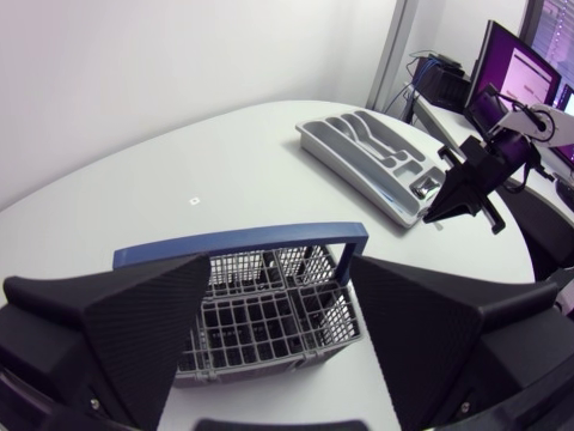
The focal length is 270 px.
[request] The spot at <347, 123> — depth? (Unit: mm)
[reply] 694 millimetres.
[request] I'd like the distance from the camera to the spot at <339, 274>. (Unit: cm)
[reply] 28.1 centimetres.
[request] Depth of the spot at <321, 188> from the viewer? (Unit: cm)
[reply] 57.5 centimetres.
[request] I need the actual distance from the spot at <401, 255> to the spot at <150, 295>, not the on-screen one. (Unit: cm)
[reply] 48.8 centimetres.
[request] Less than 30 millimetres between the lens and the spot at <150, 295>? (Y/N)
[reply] N.
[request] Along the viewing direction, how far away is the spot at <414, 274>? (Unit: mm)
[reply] 77 millimetres.
